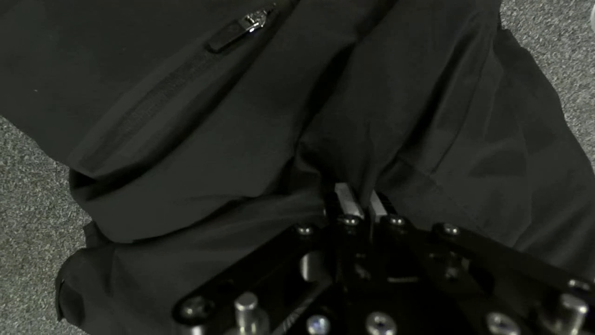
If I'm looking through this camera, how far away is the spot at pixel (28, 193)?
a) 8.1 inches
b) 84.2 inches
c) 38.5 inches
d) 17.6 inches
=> c
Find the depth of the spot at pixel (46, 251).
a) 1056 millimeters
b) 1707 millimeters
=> a
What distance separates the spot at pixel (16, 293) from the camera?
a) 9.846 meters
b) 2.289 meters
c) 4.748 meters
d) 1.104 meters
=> d
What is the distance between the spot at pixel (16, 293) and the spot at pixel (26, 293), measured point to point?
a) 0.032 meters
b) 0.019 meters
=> a
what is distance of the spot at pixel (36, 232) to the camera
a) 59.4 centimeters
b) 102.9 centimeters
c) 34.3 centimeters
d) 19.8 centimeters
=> b
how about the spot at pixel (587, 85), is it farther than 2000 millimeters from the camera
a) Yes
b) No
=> b
